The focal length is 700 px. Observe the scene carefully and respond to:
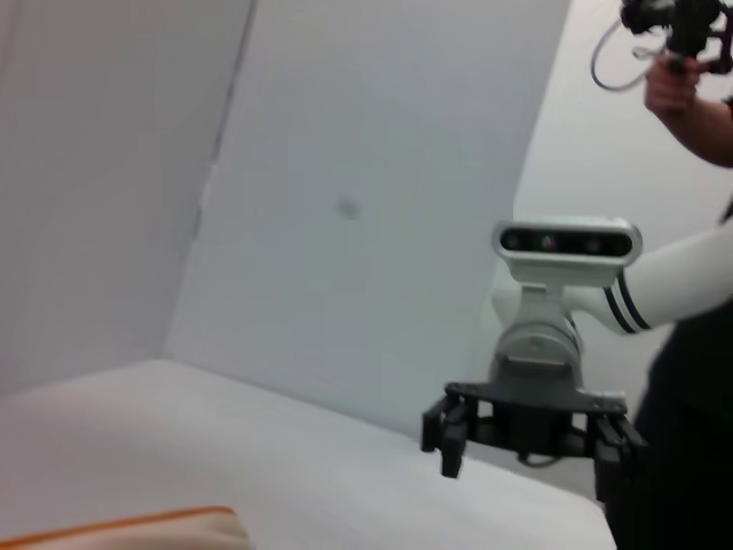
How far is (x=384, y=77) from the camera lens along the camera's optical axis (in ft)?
3.01

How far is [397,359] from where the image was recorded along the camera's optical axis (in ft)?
2.96

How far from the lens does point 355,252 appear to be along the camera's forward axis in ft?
3.00

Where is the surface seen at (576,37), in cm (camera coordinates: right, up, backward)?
(46.6, 51.7, -150.8)

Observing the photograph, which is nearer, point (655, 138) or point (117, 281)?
point (117, 281)

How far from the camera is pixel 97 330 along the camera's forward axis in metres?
0.79

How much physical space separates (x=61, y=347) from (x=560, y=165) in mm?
1091

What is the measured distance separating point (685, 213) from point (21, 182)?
1.27m

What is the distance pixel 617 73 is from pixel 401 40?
78.7cm

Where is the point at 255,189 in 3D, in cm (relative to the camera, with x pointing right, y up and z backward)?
(-13.9, 12.0, -94.6)

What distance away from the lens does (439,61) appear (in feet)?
2.96

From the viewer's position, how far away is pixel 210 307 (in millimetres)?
953

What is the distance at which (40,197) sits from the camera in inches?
25.32

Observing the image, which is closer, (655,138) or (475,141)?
(475,141)

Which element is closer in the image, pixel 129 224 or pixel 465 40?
pixel 129 224

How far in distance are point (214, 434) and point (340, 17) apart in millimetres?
565

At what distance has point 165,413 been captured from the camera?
29.04 inches

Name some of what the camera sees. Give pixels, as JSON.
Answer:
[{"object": "person", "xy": [694, 80]}]
